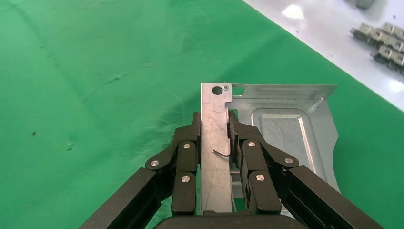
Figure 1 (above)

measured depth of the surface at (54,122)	20.7 cm.
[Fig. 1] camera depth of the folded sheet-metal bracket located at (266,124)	17.8 cm.
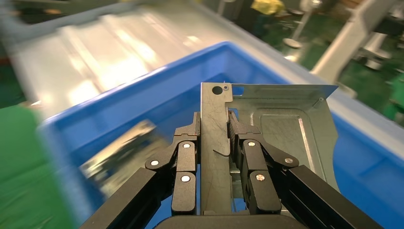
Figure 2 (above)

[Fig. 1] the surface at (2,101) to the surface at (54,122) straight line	6.4 cm.
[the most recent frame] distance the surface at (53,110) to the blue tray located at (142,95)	16.1 cm.
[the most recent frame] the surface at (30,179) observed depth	53.0 cm.
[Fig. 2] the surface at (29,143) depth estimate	59.2 cm.
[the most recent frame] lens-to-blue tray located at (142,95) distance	34.6 cm.
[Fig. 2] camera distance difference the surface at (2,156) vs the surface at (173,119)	15.8 cm.
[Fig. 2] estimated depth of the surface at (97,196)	27.1 cm.
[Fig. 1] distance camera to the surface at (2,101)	21.4 cm.
